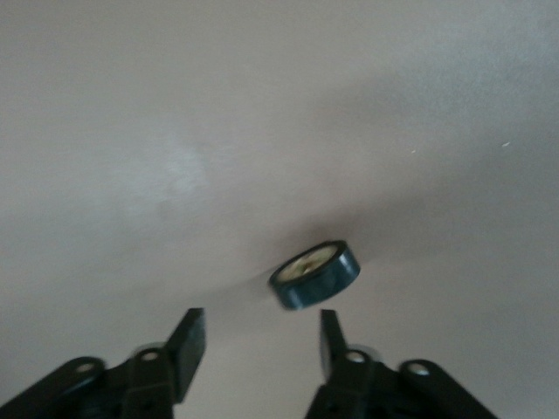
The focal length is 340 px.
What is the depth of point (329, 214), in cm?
23.0
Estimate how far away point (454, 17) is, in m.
0.201
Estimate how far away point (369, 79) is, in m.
0.211
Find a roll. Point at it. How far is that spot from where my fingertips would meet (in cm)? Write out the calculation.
Where the fingertips would meet: pixel (260, 341), depth ≈ 16.4 cm
Roll: pixel (314, 274), depth ≈ 19.2 cm
Ahead = object depth − fingertip depth = 19.2 − 16.4 = 2.8 cm
Right of the fingertips ≈ 2.9 cm
Down from the fingertips ≈ -2.8 cm
Distance = √(ahead² + right² + down²) = √(2.8² + 2.9² + (-2.8)²) = 4.9 cm
